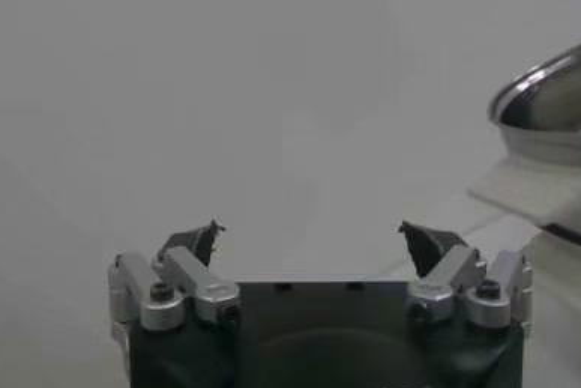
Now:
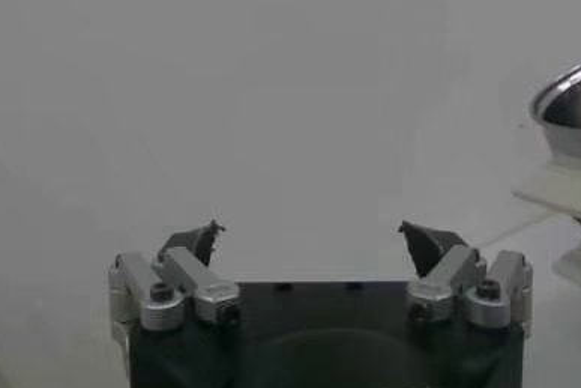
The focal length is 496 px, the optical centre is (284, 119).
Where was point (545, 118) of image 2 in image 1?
[502, 119]
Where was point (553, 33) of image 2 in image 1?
[522, 31]
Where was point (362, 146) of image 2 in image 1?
[334, 142]
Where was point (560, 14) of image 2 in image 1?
[529, 12]
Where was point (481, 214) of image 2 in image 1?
[451, 208]
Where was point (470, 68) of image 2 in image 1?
[441, 65]
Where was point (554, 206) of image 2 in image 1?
[504, 207]
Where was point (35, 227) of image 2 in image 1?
[6, 223]
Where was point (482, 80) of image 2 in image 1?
[453, 77]
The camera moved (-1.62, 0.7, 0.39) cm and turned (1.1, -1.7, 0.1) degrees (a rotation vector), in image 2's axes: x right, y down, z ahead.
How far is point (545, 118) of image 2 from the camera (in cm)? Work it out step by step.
Same point in image 1: (502, 119)
Lens distortion: small
Without the rotation = (502, 119) rotated by (-1.1, 1.7, -0.1) degrees = (520, 128)
Parallax in x = 520 - 545 = -25 px
Pixels from centre = 520 - 284 = 236 px
Depth = (focal length · move right - pixels from centre · move ahead) / parallax = (496 · (-1.62) - 236 · 0.39) / (-25) = (-803.52 - 92.04) / (-25) = -895.56 / (-25) = 35.8 cm
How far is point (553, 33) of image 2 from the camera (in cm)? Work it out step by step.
Same point in image 1: (522, 31)
Lens distortion: small
Without the rotation = (522, 31) rotated by (-1.1, 1.7, -0.1) degrees = (539, 39)
Parallax in x = 539 - 553 = -14 px
Pixels from centre = 539 - 284 = 255 px
Depth = (focal length · move right - pixels from centre · move ahead) / parallax = (496 · (-1.62) - 255 · 0.39) / (-14) = (-803.52 - 99.45) / (-14) = -902.97 / (-14) = 64.5 cm
